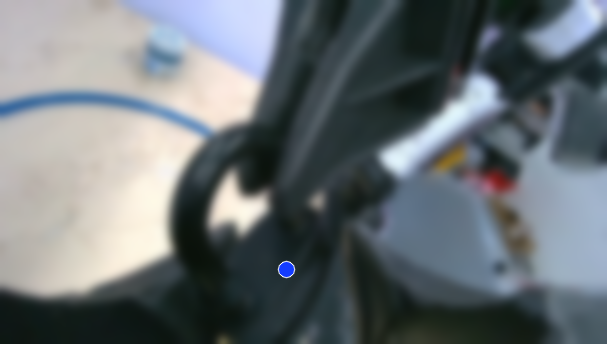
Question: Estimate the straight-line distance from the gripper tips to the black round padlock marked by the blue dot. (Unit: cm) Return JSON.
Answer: {"estimate_cm": 5.0}

